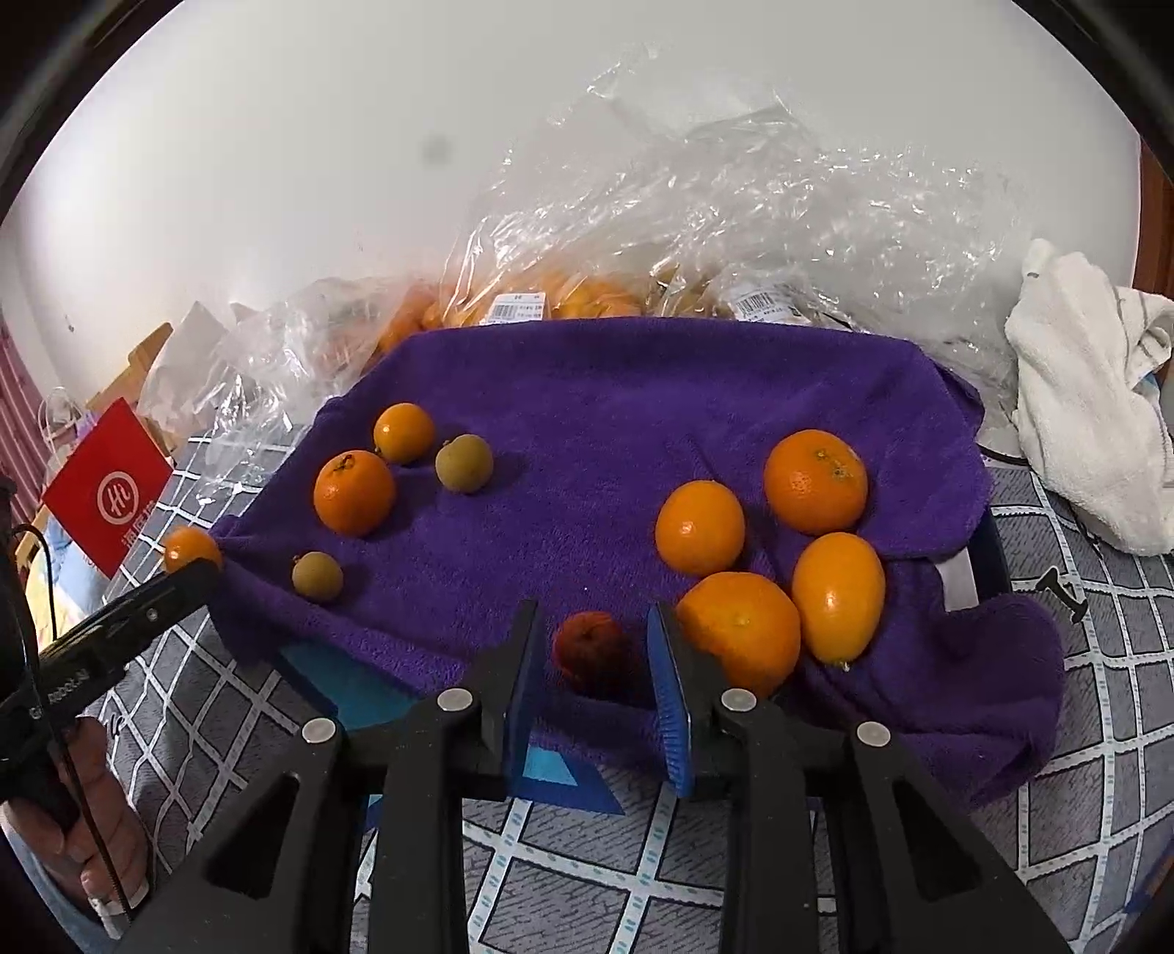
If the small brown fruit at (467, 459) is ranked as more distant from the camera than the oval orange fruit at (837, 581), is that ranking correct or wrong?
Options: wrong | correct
correct
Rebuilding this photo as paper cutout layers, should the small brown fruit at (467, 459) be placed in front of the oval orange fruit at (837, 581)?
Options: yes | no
no
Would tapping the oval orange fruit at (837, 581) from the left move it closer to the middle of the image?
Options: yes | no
no
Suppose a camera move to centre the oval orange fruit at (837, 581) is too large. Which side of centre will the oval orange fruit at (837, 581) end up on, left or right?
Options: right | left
left
